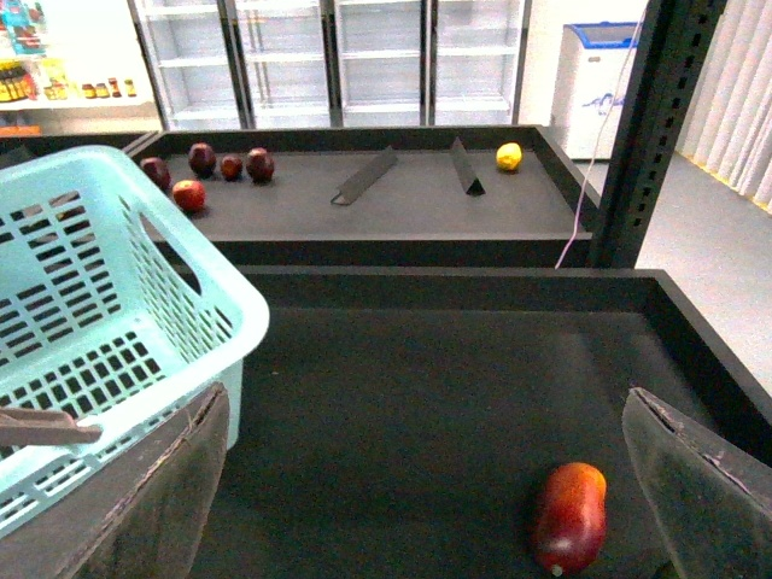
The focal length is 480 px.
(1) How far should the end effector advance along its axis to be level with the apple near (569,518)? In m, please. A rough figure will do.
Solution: 0.21
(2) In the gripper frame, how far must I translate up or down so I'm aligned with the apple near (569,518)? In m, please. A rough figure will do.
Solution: down by 0.33
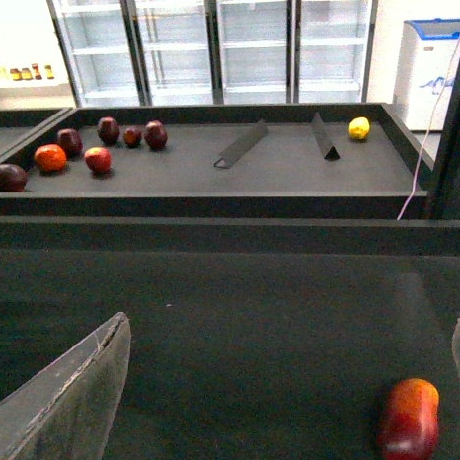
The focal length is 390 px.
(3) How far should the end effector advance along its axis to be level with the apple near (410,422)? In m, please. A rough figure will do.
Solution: 0.21
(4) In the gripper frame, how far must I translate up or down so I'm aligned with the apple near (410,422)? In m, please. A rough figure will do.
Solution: down by 0.33
